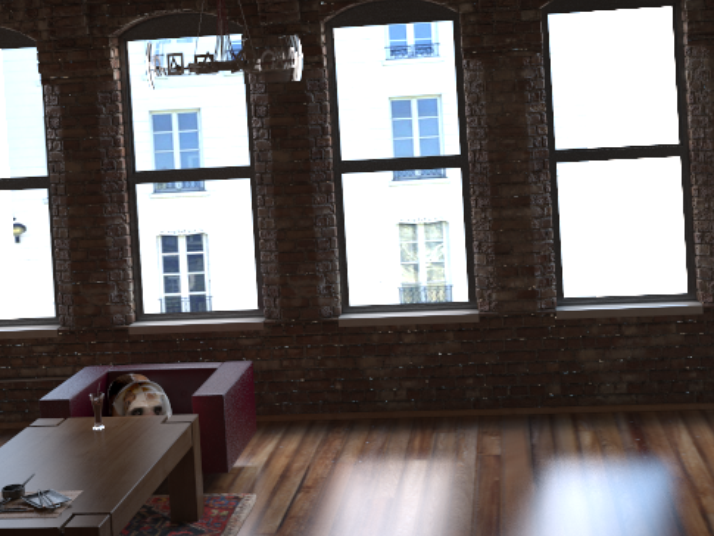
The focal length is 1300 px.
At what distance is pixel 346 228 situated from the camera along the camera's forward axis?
9058 millimetres

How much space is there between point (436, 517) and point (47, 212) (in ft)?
12.6

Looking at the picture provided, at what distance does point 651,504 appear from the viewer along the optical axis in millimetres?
7021

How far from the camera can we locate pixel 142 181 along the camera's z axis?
361 inches

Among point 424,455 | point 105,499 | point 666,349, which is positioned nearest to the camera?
point 105,499

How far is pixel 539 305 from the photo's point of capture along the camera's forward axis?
29.0ft

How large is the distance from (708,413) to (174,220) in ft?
12.5

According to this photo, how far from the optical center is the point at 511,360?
29.2ft

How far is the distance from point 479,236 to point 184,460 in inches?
109

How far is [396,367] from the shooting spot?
8.99 meters

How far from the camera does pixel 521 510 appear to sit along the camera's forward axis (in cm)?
704

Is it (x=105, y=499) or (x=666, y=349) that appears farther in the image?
(x=666, y=349)

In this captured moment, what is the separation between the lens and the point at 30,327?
30.5 ft

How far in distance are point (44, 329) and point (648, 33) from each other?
463 cm

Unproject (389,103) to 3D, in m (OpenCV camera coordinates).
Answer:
(0.22, -1.13, 8.92)

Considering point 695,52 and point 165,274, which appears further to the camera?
point 165,274

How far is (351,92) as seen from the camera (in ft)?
29.3

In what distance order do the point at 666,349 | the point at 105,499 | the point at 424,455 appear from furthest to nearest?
the point at 666,349 > the point at 424,455 > the point at 105,499

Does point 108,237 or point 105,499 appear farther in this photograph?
point 108,237

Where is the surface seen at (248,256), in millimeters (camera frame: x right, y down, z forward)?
(-762, -81, 9163)

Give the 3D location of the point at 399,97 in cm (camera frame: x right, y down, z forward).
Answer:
(29, -117, 890)

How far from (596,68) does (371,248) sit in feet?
6.45

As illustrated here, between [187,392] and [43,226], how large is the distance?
1983 millimetres
